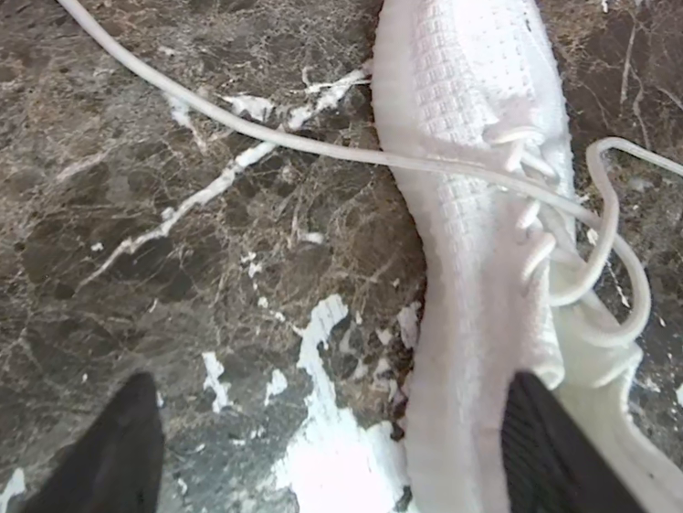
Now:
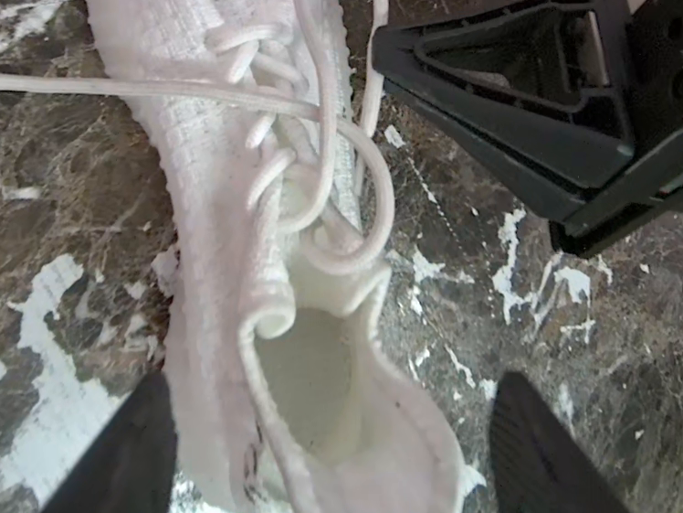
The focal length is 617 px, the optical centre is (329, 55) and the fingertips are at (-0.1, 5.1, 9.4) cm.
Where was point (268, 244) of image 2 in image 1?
[544, 311]
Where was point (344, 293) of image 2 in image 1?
[600, 367]
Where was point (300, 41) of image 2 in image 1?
[552, 143]
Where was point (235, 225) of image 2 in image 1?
[497, 292]
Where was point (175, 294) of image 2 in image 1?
[421, 346]
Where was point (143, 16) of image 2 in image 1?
[429, 106]
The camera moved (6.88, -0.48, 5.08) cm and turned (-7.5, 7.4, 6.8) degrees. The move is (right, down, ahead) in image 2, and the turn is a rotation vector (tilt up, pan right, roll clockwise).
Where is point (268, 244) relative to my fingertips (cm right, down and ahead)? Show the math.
Match in image 1: (544, 311)
Lens distortion: small
With the camera's turn undone = (544, 311) rotated by (7.5, -7.4, -6.8) degrees = (473, 193)
Disparity in x = 473 - 268 = 205 px
Pixels from centre = 473 - 329 = 144 px
Depth = (focal length * move right - pixels from centre * move ahead) / disparity = (617 * 6.88 - 144 * 5.08) / 205 = (4244.96 - 731.52) / 205 = 3513.44 / 205 = 17.1 cm
Right of the camera ~ -1.7 cm
Down from the camera ~ 4.9 cm
From the fingertips = (right, down, depth) - fingertips = (-1.7, 4.9, 17.1) - (-0.1, 5.1, 9.4) = (-1.6, -0.2, 7.7) cm
Would closing now pinch that exact spot? no
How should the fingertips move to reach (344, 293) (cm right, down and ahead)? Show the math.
Match in image 1: (600, 367)
Lens distortion: small
With the camera's turn undone = (600, 367) rotated by (7.5, -7.4, -6.8) degrees = (525, 234)
Disparity in x = 525 - 344 = 181 px
Pixels from centre = 525 - 329 = 196 px
Depth = (focal length * move right - pixels from centre * move ahead) / disparity = (617 * 6.88 - 196 * 5.08) / 181 = (4244.96 - 995.68) / 181 = 3249.28 / 181 = 18.0 cm
Right of the camera ~ 0.4 cm
Down from the camera ~ 6.5 cm
From the fingertips = (right, down, depth) - fingertips = (0.4, 6.5, 18.0) - (-0.1, 5.1, 9.4) = (0.5, 1.4, 8.6) cm
Would closing now pinch that exact spot? no
